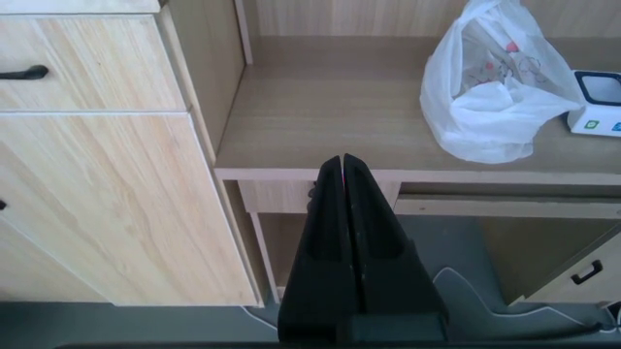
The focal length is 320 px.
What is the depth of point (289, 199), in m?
0.564
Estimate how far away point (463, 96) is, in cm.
46.0
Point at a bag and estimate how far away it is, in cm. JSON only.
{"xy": [495, 82], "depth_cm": 46.9}
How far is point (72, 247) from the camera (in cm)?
67.3
